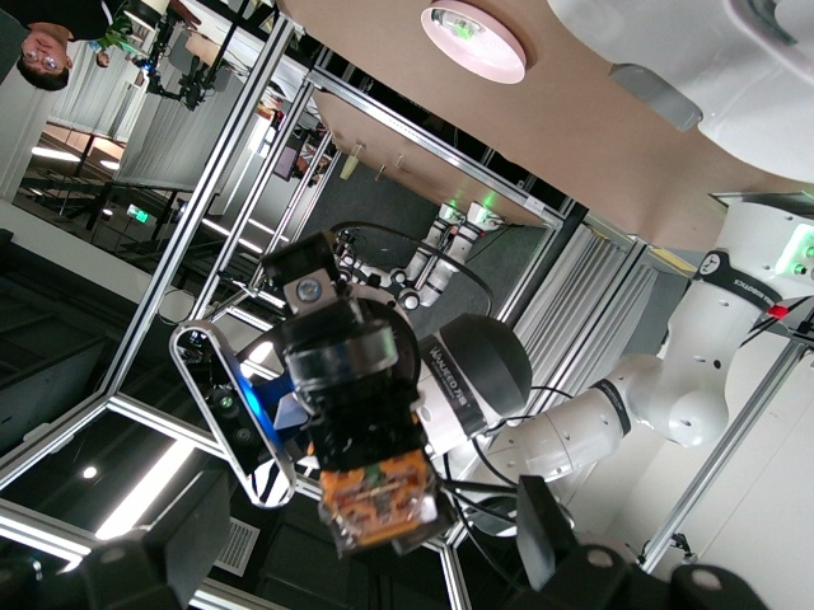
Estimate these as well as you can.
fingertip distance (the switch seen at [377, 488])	0.3 inches
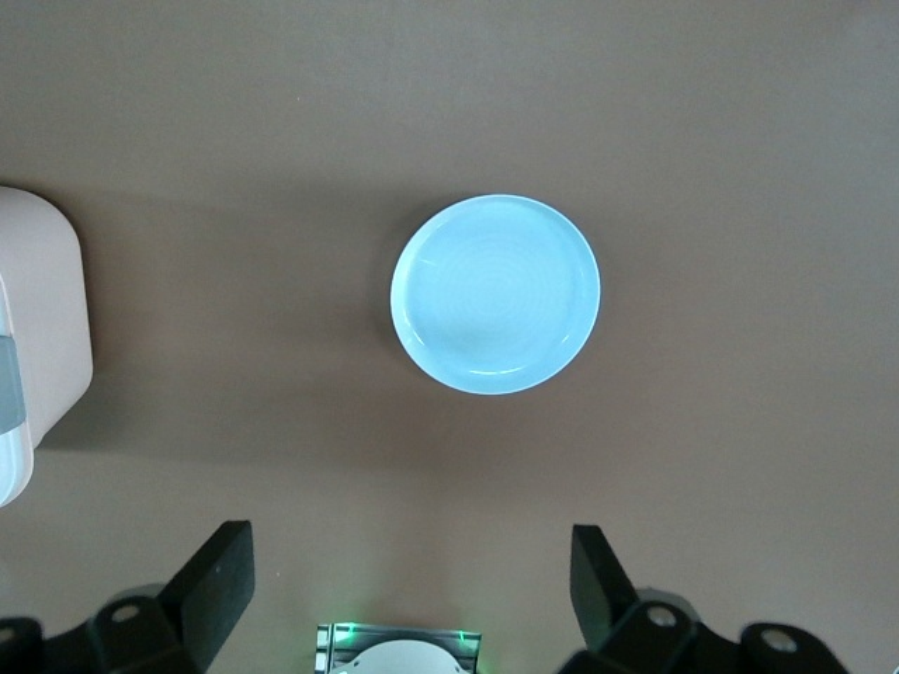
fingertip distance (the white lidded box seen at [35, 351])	14.5 inches
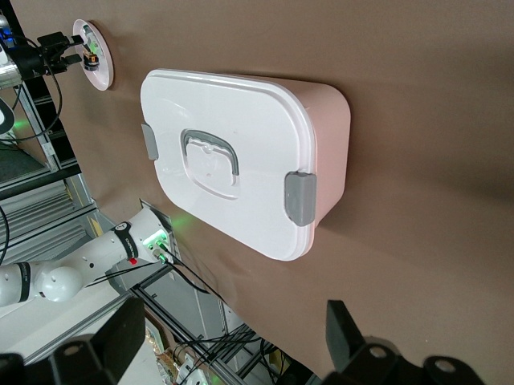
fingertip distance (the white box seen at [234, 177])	10.6 inches
